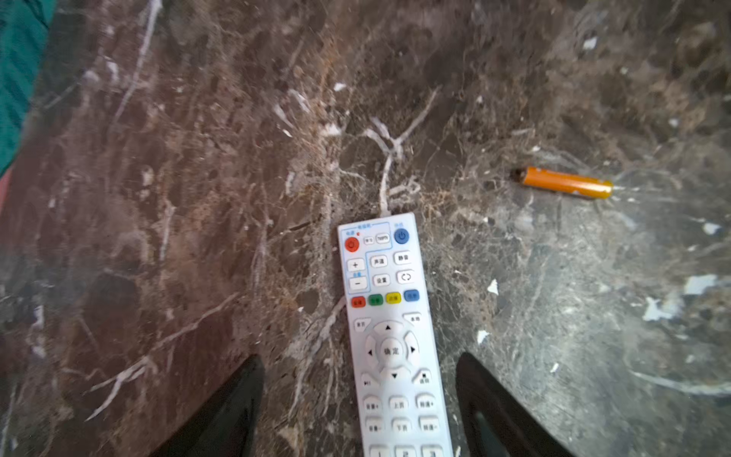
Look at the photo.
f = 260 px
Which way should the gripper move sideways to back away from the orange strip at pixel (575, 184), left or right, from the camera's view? left
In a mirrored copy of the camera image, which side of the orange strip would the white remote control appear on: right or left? right
